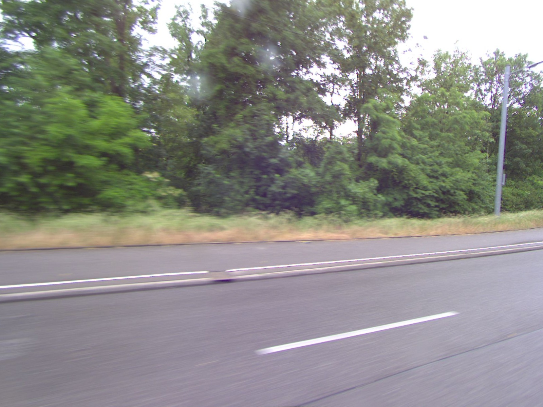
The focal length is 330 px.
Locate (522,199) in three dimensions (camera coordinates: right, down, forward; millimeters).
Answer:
(23322, -383, 29470)

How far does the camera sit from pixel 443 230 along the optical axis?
14.0 metres

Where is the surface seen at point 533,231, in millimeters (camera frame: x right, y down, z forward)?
(12941, 1319, 15602)

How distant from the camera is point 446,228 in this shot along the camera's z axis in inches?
567

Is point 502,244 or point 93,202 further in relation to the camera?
point 93,202

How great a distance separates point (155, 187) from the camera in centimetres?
1456

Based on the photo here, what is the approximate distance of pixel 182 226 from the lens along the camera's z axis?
36.7 ft

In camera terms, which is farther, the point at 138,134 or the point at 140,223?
the point at 138,134

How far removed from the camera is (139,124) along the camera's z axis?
16889mm

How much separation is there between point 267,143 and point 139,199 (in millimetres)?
5734

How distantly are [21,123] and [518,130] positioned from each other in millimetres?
36855

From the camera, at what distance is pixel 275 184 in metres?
14.0

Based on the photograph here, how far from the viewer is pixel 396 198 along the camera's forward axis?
17.2m

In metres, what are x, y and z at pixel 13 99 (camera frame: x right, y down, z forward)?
(-8.83, -3.44, 12.21)

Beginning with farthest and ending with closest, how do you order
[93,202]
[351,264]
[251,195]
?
[251,195]
[93,202]
[351,264]

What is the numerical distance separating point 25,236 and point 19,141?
5.00 meters

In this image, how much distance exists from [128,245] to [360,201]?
10.8m

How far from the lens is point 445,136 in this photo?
75.1ft

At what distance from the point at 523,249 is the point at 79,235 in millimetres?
13876

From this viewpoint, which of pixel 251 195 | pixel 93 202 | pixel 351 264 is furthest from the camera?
pixel 251 195

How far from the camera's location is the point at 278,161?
48.2ft

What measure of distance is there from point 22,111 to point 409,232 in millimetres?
14076

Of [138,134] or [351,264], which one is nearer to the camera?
[351,264]
